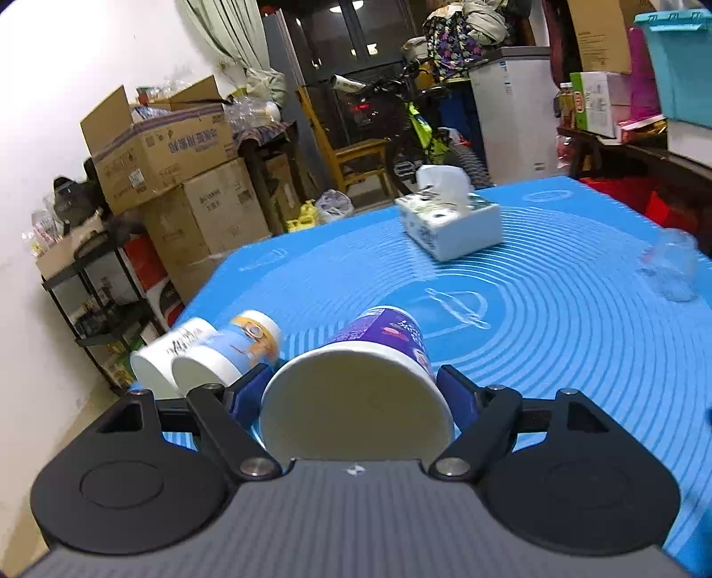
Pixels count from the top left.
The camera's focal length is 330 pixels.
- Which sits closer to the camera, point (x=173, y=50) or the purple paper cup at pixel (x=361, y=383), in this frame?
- Pretty sure it's the purple paper cup at pixel (x=361, y=383).
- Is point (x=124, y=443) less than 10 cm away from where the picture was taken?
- Yes
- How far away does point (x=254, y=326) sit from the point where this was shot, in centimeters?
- I'd estimate 25.6 cm.
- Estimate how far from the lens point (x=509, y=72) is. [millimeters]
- Close to 1055 mm.
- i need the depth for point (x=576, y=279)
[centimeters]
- It's about 26.7 cm away.
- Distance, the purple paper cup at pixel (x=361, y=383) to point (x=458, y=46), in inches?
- They're about 85.5 in apart.
